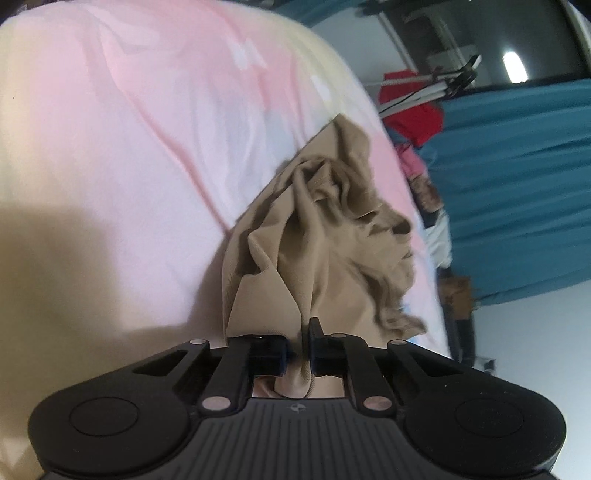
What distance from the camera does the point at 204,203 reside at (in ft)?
0.529

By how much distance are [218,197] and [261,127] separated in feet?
0.327

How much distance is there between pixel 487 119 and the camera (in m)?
1.175

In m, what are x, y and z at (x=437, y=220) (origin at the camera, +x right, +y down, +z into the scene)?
(0.720, -0.195, 1.291)

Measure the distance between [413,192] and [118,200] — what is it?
54.28 inches

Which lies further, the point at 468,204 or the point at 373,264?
the point at 468,204

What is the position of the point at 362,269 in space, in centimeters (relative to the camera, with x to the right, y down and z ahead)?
(6.1, 1.0, 25.5)

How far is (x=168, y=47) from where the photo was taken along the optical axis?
0.488ft

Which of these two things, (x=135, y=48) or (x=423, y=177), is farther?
(x=423, y=177)

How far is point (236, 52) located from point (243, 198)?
0.172m

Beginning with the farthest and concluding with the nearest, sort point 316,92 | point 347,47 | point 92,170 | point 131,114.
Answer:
point 347,47
point 316,92
point 131,114
point 92,170

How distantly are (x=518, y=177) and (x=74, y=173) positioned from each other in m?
1.990

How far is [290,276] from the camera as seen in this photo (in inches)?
6.47

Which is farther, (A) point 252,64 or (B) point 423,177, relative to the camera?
(B) point 423,177

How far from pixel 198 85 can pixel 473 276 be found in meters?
2.216

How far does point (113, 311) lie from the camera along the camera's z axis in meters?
0.103

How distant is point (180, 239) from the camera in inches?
5.59

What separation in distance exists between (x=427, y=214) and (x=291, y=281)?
4.248 feet

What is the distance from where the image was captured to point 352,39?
1221 millimetres

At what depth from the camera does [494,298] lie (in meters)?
1.874

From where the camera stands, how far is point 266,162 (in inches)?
8.78

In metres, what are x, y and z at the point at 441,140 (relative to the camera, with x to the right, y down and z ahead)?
(0.846, -0.695, 1.361)

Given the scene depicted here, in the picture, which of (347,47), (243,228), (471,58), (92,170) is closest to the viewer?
(92,170)
